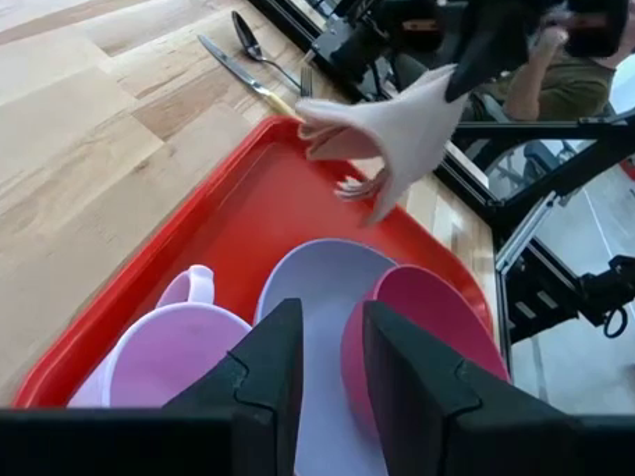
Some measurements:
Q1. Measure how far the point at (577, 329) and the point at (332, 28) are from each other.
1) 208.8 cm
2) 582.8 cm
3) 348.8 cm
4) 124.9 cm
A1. 3) 348.8 cm

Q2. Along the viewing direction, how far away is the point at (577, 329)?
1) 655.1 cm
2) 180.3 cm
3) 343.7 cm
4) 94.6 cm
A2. 3) 343.7 cm

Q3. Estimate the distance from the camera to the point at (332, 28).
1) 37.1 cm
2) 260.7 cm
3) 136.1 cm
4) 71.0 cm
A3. 4) 71.0 cm

